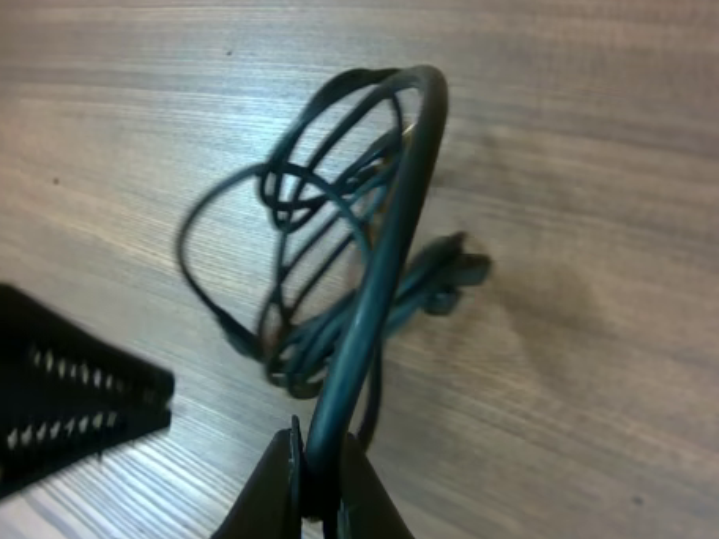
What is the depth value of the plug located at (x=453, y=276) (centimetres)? approximately 29.9 cm
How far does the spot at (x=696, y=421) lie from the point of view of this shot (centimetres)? approximately 26.6 cm
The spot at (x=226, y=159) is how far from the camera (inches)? approximately 14.6 in
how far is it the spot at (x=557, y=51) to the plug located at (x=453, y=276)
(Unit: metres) approximately 0.140 m
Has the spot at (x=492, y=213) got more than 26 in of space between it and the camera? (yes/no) no
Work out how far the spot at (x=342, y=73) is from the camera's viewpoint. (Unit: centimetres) approximately 33.4 cm
